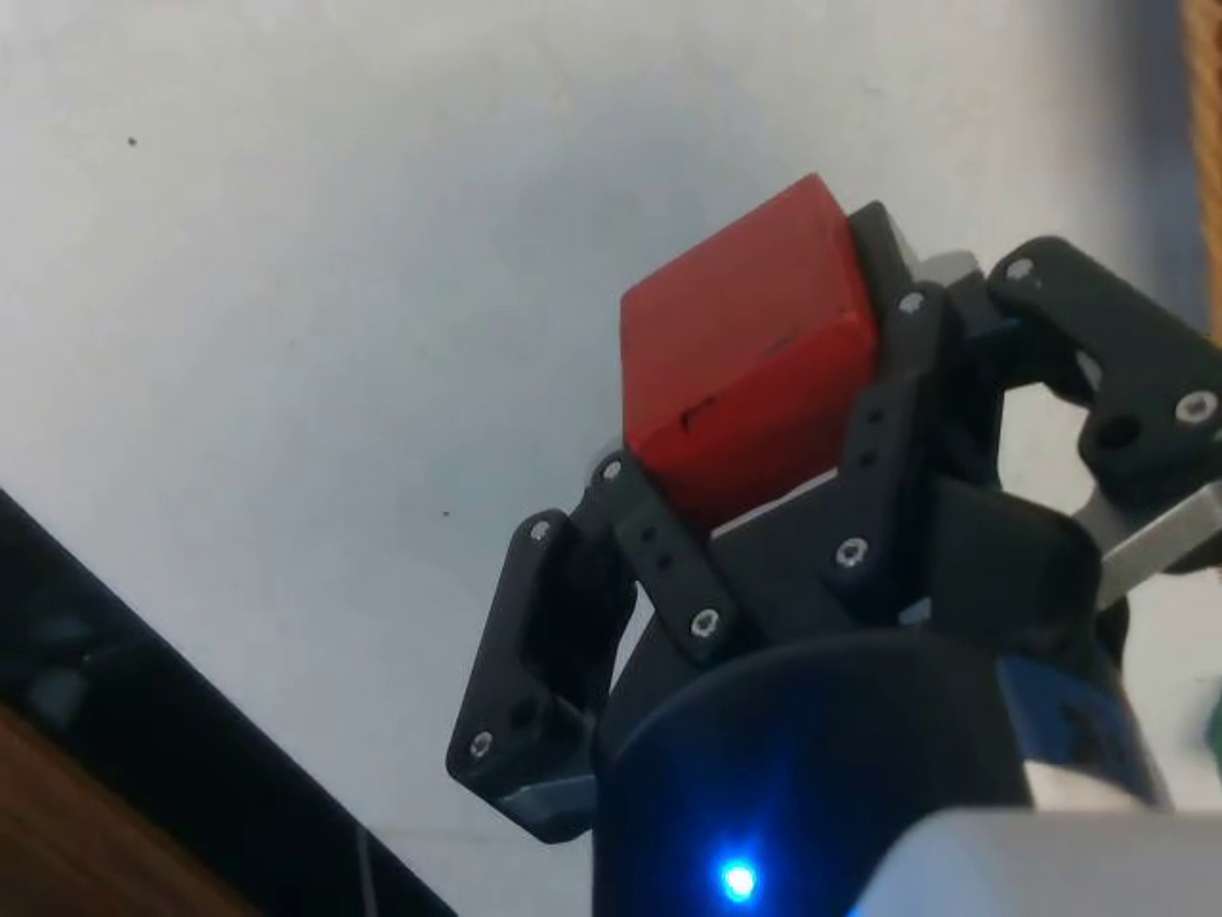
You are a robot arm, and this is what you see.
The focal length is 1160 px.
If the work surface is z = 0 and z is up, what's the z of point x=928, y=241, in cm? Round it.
0
